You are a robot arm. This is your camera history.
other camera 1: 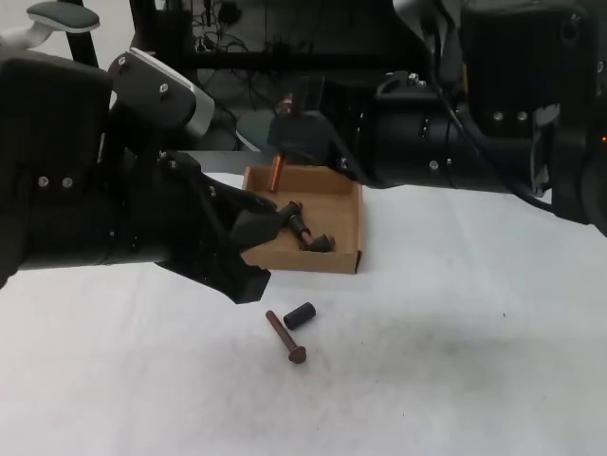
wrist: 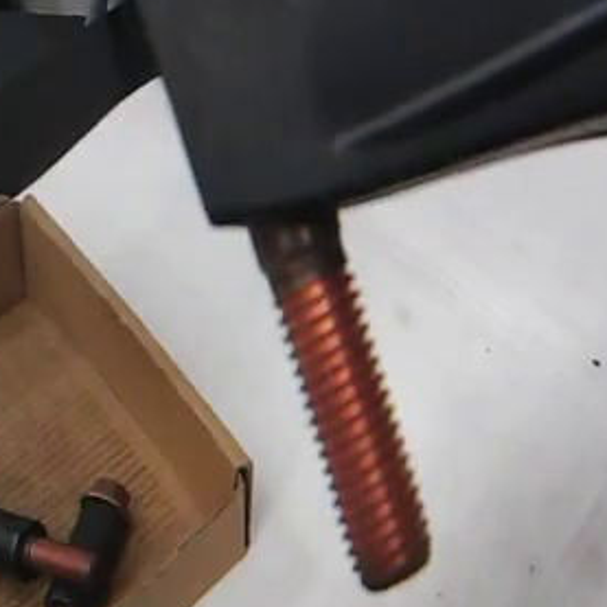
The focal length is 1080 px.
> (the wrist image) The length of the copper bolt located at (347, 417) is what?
3.7 cm
